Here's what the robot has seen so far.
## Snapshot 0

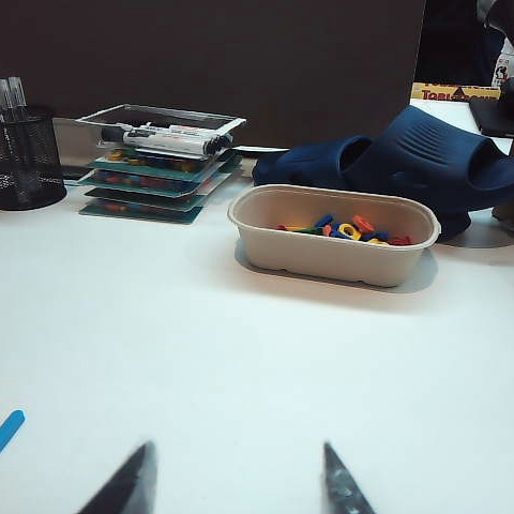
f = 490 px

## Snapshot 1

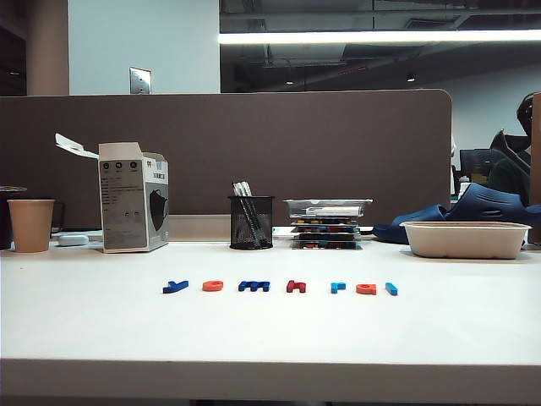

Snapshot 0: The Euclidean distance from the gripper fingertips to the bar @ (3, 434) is 24.2 centimeters.
